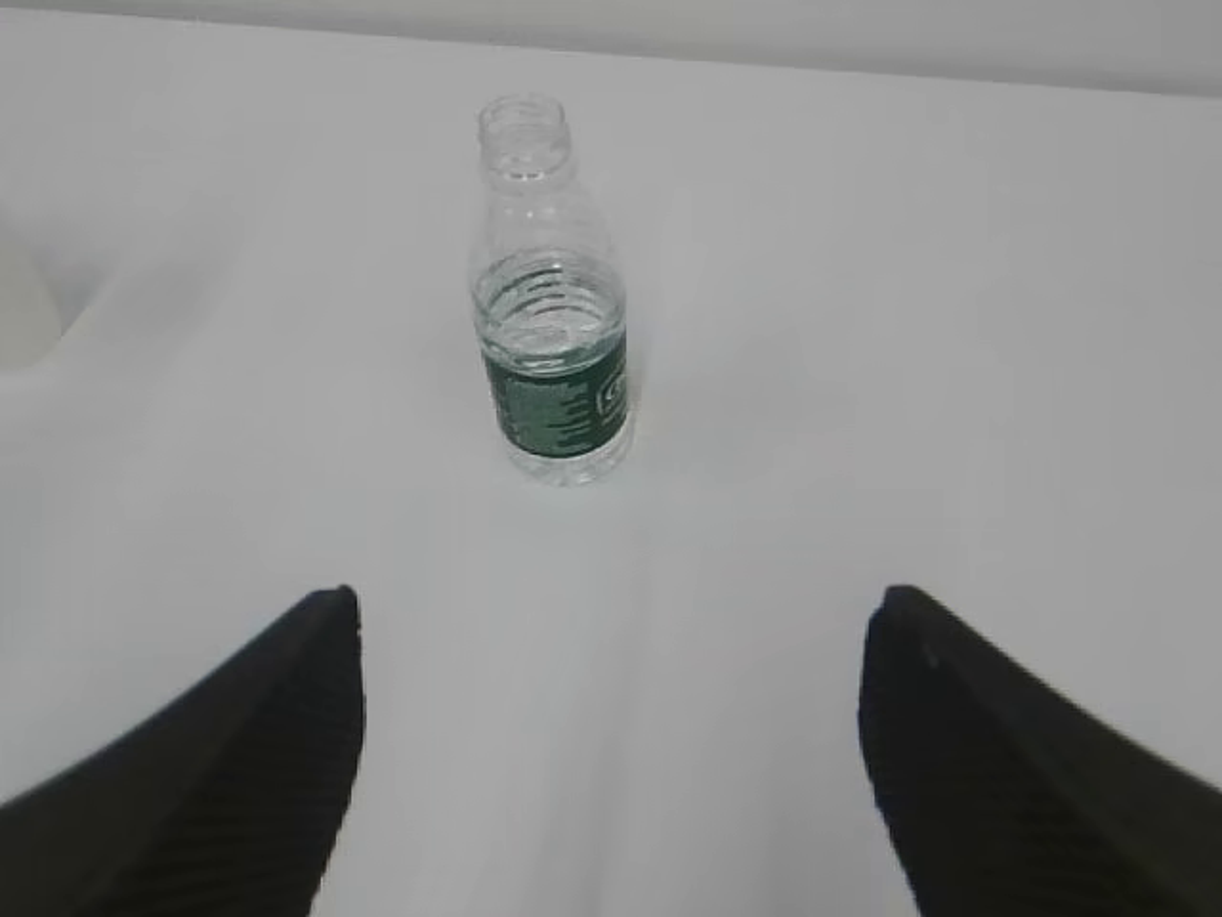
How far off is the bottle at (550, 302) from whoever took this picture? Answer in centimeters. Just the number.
34.6

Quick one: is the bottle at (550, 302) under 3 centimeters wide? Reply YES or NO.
NO

